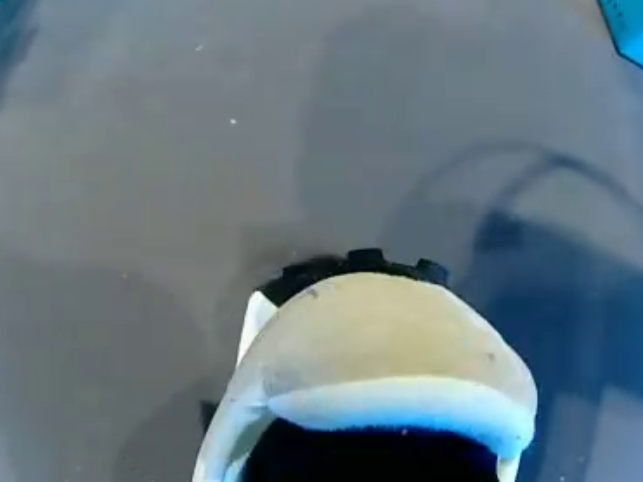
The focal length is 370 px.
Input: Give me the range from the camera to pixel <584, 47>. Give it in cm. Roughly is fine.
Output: 21 centimeters
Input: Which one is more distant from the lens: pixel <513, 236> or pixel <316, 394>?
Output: Pixel <513, 236>
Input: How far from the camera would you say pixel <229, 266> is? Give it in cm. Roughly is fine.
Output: 16 centimeters
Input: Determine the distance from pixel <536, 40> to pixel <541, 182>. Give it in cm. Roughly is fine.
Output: 12 centimeters
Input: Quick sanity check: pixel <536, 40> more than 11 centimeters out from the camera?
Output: Yep
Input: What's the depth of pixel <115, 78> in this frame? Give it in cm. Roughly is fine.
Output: 18 centimeters
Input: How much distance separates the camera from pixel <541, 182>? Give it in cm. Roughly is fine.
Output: 18 centimeters
